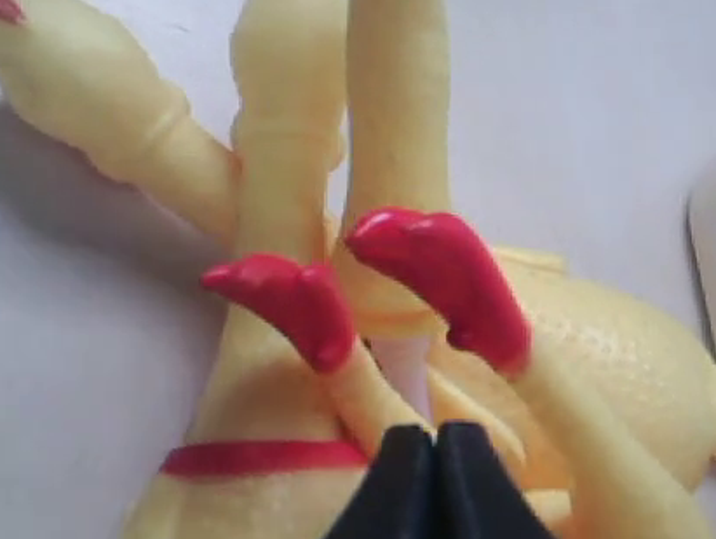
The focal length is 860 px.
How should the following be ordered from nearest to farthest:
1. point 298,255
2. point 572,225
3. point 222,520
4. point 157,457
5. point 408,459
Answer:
1. point 408,459
2. point 222,520
3. point 298,255
4. point 157,457
5. point 572,225

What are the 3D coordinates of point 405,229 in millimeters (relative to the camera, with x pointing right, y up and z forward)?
(9, 7, 160)

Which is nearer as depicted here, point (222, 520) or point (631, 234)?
point (222, 520)

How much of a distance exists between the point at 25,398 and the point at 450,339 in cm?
14.0

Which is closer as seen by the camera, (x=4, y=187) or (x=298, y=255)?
(x=298, y=255)

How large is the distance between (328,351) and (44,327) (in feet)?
0.357

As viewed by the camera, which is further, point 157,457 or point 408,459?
point 157,457

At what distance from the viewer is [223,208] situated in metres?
0.262

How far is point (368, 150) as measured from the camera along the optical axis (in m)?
0.214

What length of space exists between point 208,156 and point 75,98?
0.128ft

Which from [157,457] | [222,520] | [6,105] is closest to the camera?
[222,520]

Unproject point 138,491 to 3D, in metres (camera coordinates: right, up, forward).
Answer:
(-0.063, -0.064, 0.258)

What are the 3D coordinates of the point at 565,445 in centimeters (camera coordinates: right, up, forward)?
(4.6, -3.9, 18.7)

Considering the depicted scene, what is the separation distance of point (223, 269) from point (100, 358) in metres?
0.098

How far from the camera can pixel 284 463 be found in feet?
0.665

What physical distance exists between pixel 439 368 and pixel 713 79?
286mm

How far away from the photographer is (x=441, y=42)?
20.7 centimetres

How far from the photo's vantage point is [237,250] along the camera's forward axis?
0.244 meters

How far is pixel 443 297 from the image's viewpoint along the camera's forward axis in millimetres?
169

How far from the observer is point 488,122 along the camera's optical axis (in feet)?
1.211

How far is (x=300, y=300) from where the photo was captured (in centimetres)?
18.7

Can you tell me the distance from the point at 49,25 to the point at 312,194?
0.276ft

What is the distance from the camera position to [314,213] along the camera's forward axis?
9.44 inches
